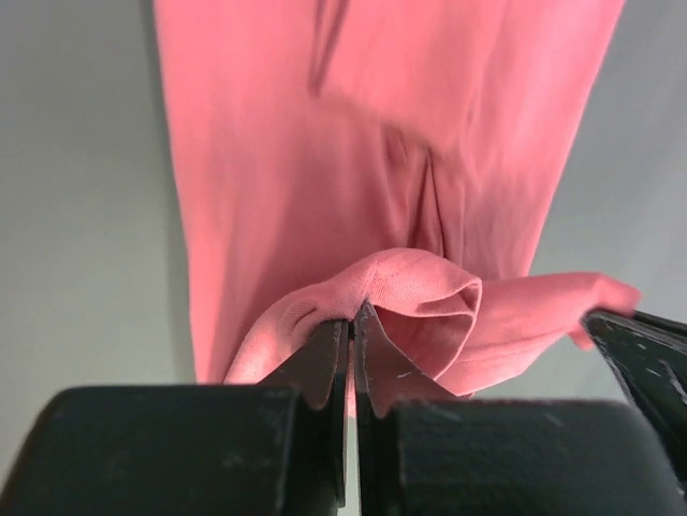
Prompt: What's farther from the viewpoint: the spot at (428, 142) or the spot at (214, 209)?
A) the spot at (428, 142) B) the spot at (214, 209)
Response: A

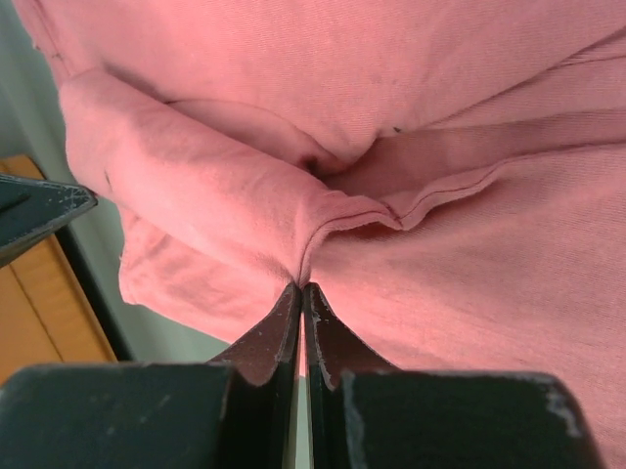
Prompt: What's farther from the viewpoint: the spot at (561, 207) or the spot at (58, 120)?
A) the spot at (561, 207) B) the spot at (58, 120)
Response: B

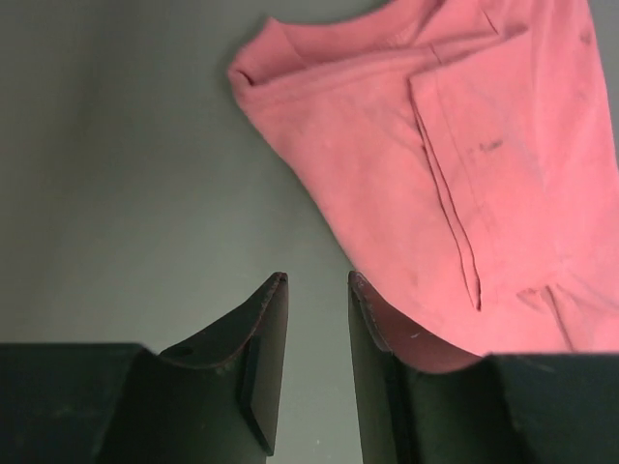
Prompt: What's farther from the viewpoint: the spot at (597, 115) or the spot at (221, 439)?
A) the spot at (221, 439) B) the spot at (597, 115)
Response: B

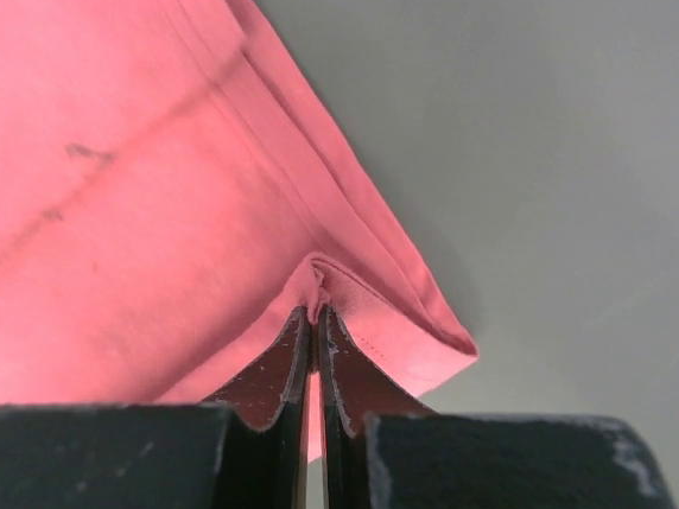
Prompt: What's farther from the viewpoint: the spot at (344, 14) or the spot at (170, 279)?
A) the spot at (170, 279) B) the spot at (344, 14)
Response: A

